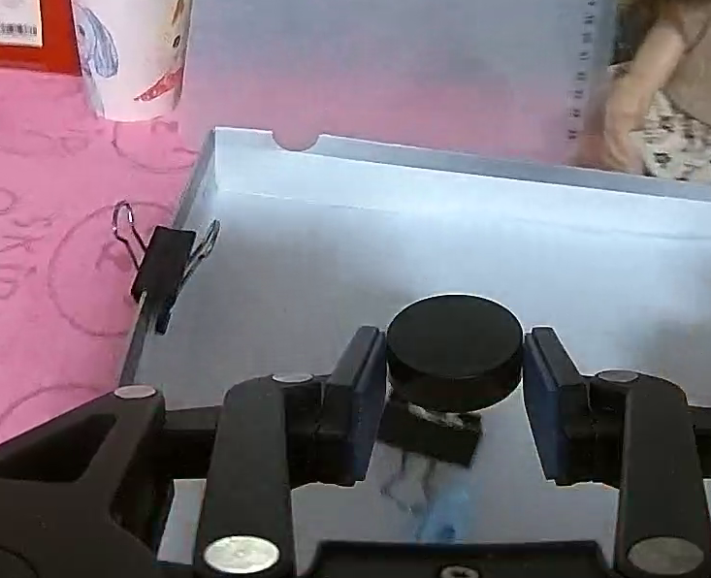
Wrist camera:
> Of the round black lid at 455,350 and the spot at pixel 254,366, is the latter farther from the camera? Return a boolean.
true
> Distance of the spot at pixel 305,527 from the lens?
21.5 cm
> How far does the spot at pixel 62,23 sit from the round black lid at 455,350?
35.2 cm
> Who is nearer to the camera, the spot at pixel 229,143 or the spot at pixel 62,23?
the spot at pixel 229,143
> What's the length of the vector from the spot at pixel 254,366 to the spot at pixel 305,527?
6.5 cm
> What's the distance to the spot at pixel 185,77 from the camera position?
33.8 cm
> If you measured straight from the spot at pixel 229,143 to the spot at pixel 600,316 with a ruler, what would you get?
17.9 cm
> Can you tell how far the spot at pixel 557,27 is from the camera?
36.0 cm
